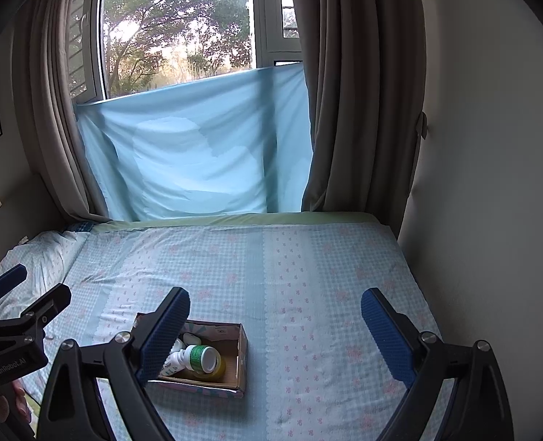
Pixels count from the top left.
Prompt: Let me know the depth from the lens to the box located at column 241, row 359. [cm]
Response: Depth: 43.4 cm.

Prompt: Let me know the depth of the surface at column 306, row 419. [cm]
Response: Depth: 36.1 cm.

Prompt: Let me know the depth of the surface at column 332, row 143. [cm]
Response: Depth: 80.0 cm.

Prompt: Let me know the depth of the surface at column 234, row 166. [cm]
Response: Depth: 110.1 cm.

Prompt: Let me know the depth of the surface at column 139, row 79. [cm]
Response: Depth: 81.3 cm.

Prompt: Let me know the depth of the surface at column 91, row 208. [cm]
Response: Depth: 102.2 cm.

